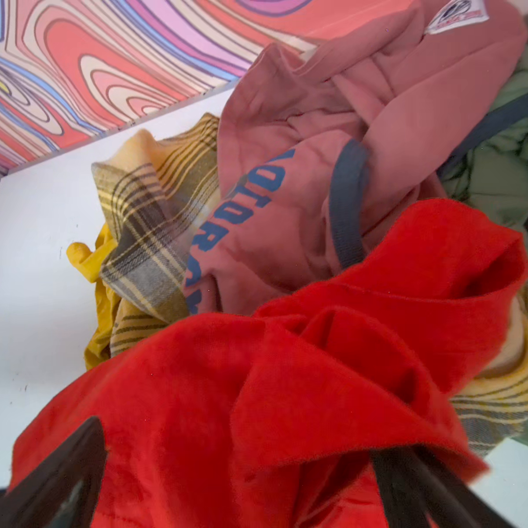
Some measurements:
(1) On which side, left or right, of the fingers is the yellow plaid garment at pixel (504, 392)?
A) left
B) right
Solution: B) right
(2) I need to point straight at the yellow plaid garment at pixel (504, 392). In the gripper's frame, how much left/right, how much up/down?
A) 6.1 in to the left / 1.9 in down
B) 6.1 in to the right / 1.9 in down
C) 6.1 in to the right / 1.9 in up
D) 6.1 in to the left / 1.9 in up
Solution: B) 6.1 in to the right / 1.9 in down
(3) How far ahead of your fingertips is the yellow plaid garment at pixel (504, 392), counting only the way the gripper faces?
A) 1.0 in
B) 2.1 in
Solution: B) 2.1 in
